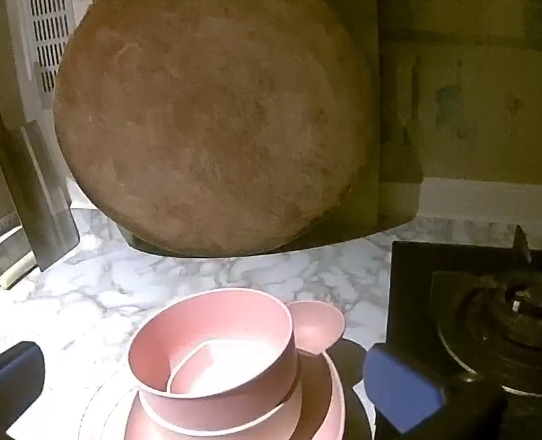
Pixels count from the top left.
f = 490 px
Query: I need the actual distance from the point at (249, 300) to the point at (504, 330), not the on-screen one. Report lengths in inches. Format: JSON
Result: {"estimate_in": 10.0}
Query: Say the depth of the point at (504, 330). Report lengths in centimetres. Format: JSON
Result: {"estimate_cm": 42.9}
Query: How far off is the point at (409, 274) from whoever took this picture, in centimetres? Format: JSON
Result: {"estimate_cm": 58.1}
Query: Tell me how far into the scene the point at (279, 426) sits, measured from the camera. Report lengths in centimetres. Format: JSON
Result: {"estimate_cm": 30.0}
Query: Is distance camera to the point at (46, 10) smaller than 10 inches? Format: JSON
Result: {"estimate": false}
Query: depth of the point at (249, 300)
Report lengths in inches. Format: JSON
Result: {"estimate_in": 14.0}
